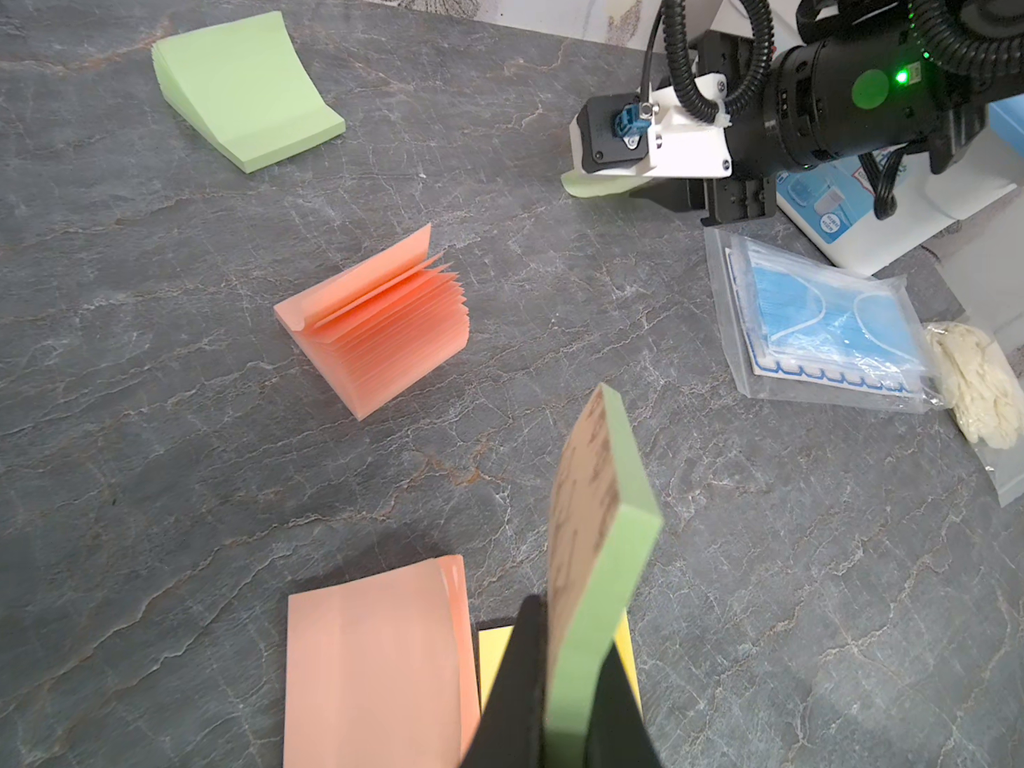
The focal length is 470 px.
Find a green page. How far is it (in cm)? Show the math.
Pixel: (236, 84)
Opposite edges: (190, 122), (298, 59)
Size in pixels = sqrt((298 - 190)^2 + (122 - 59)^2) = 125 px
Physical size ≈ 7.8 cm
Depth = focal length * physical size / size in pixels = 470 * 7.8 / 125 = 29.3 cm
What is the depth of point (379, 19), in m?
0.409
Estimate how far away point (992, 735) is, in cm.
30.6
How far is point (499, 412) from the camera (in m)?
0.285
